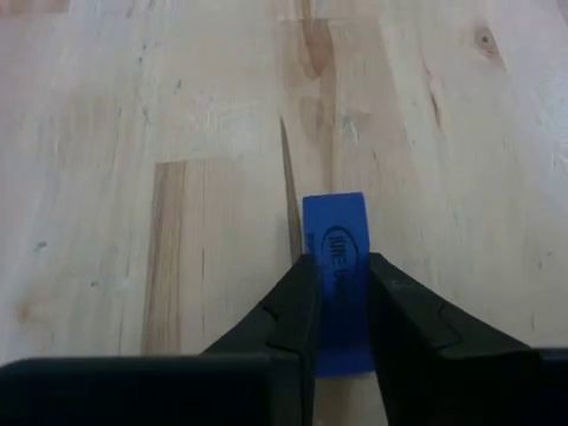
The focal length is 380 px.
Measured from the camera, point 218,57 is 5.3 inches away.
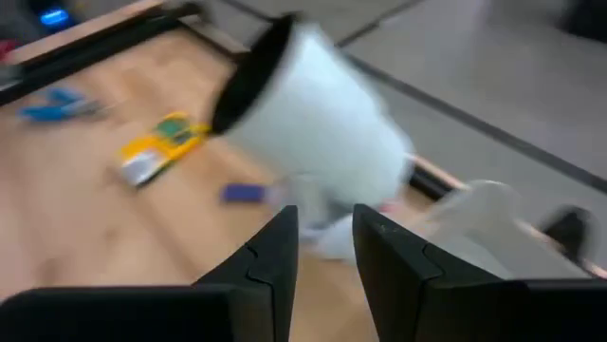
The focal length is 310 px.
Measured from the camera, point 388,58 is 81.1 inches away.
